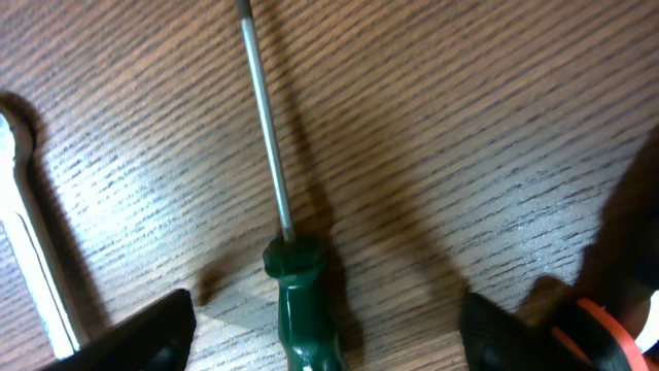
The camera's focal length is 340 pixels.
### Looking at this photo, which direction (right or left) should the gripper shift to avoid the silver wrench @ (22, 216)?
right

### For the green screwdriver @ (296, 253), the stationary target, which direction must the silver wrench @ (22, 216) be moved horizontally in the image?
right

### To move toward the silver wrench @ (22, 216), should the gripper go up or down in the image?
up

